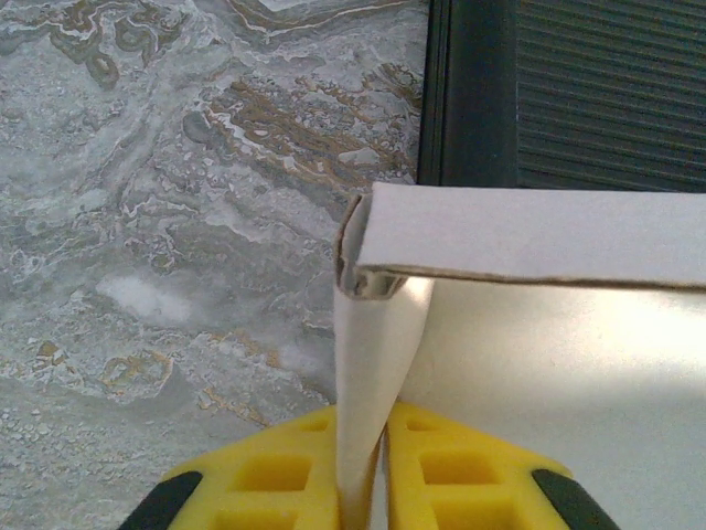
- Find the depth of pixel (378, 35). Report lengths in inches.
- It's 8 inches away.
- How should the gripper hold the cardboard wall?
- Pinch it gently but firmly, so the thin cardboard doesn't bend or tear.
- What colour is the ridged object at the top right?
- The ridged object is black.
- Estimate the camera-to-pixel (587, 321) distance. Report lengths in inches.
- 4 inches.
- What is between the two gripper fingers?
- The edge of a cardboard box
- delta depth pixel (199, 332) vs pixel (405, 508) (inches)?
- Roughly 4 inches farther from the camera.
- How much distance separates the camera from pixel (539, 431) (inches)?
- Roughly 4 inches.
